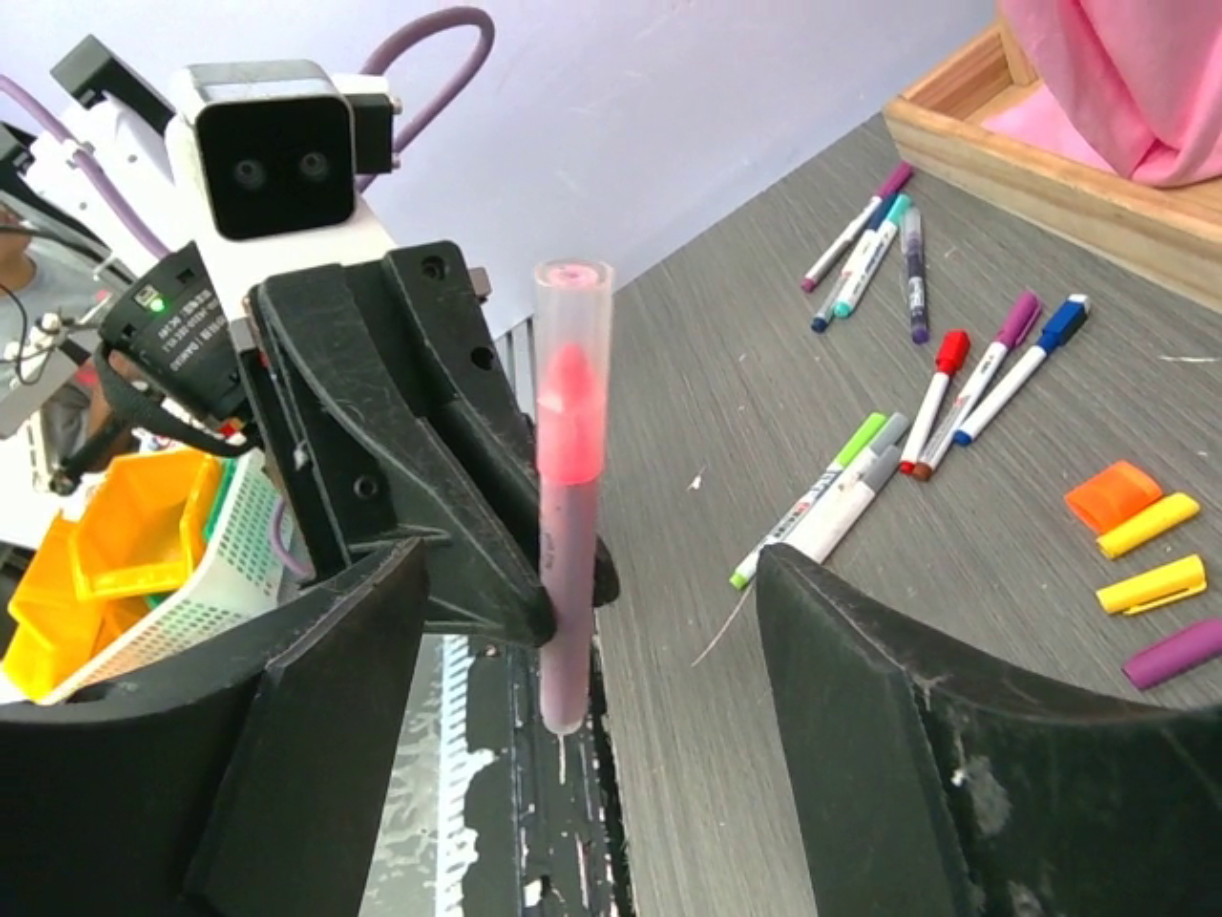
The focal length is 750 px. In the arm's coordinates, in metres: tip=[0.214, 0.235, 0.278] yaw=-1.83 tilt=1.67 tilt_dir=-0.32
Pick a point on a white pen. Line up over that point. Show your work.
White pen: at (951, 352)
Where the gripper would land: (589, 557)
Offset right in the picture ~ 0.106 m
Offset up in the picture ~ 0.288 m
Picture right, in the arm's axes = (cos(yaw), sin(yaw)) = (cos(-1.83), sin(-1.83)) = (-0.256, -0.967)
Picture up, in the arm's axes = (-sin(yaw), cos(yaw)) = (0.967, -0.256)
Move = offset right * picture right + offset up * picture up = 0.106 * (-0.256, -0.967) + 0.288 * (0.967, -0.256) = (0.251, -0.176) m
Goal = tip + move = (0.214, 0.235) + (0.251, -0.176) = (0.465, 0.059) m
Length of the move = sqrt(0.251**2 + (-0.176)**2) = 0.307 m
Lined up before the move (within 0.02 m)? 0.307 >= 0.02, so no
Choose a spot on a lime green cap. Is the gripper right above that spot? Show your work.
Lime green cap: at (875, 421)
Where the gripper would land: (589, 557)
Offset right in the picture ~ 0.048 m
Offset up in the picture ~ 0.264 m
Picture right, in the arm's axes = (cos(yaw), sin(yaw)) = (cos(-1.83), sin(-1.83)) = (-0.256, -0.967)
Picture up, in the arm's axes = (-sin(yaw), cos(yaw)) = (0.967, -0.256)
Move = offset right * picture right + offset up * picture up = 0.048 * (-0.256, -0.967) + 0.264 * (0.967, -0.256) = (0.243, -0.114) m
Goal = tip + move = (0.214, 0.235) + (0.243, -0.114) = (0.457, 0.121) m
Length of the move = sqrt(0.243**2 + (-0.114)**2) = 0.268 m
Lined up (within 0.02 m)? 0.268 >= 0.02, so no
